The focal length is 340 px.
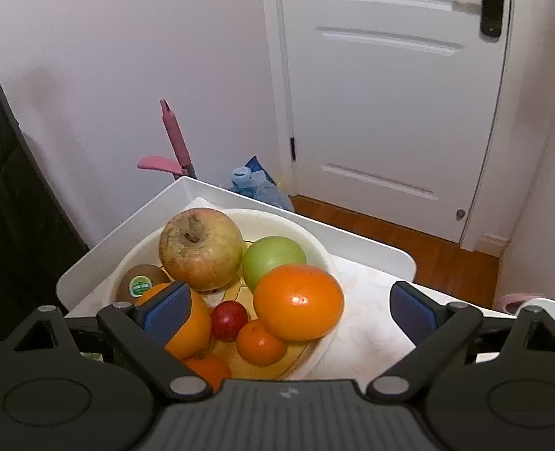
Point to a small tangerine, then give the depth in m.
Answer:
[261, 343], 0.231 m

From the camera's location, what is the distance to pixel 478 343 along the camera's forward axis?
8.1 centimetres

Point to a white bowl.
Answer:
(321,250)

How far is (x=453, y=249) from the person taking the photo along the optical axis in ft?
4.125

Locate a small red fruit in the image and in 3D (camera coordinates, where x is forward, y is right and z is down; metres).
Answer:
(229, 320), at (0.249, -0.036, 0.071)

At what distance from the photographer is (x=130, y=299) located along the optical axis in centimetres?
25.4

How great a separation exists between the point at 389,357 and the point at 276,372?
0.285ft

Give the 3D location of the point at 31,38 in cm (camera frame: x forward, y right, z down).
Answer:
(48.2, -49.7, -36.2)

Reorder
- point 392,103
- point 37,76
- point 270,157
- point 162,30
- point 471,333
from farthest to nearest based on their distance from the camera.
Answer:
point 270,157
point 392,103
point 162,30
point 37,76
point 471,333

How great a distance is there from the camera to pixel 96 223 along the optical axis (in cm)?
79.6

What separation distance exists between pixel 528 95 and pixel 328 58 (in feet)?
2.194

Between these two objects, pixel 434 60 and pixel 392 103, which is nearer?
pixel 434 60

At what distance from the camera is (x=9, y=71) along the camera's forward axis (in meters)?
0.473

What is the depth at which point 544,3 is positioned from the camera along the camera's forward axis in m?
0.559

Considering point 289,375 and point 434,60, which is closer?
point 289,375

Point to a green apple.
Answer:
(273, 259)

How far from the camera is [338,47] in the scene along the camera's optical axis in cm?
101.9

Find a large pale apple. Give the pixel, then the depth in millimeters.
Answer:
[201, 249], 265 millimeters

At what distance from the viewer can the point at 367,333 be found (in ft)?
0.856

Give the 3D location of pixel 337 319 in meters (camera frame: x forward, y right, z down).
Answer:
(0.219, 0.039, 0.062)

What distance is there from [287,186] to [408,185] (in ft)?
1.821

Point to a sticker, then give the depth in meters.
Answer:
(140, 283), 0.265 meters

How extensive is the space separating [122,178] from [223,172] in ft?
1.381
